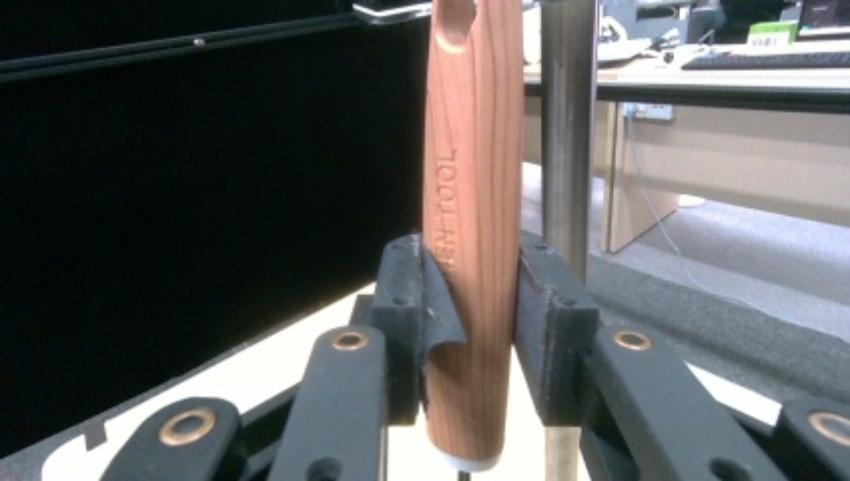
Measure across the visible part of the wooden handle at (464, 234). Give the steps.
True size ~ 2.0 cm
Opposite edges: (423, 233), (517, 236)
Size in the image = sqrt((517 - 423)**2 + (236 - 233)**2) = 94 px
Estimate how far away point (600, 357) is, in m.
0.069
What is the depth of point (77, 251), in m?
0.871
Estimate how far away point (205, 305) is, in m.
1.015
